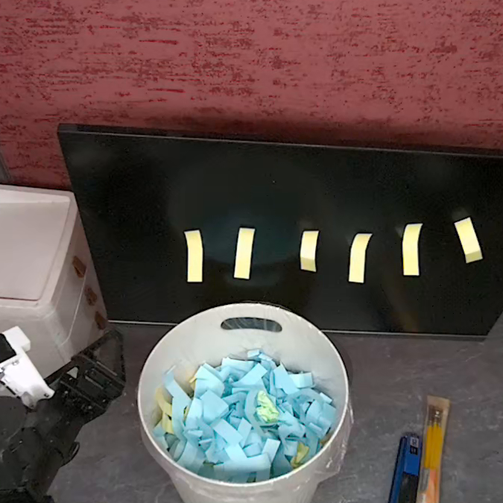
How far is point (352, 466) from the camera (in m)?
0.917
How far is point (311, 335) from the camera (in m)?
0.742
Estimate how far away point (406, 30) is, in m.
0.878
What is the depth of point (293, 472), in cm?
60.1
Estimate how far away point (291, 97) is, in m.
0.972
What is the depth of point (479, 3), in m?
0.848
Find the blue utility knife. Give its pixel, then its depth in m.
(402, 492), 0.859 m
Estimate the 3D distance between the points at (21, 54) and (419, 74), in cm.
68.4
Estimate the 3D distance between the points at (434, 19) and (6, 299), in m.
0.806
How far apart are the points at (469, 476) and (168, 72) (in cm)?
86.3
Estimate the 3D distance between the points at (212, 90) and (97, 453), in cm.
66.4
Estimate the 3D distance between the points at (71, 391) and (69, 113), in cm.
62.9
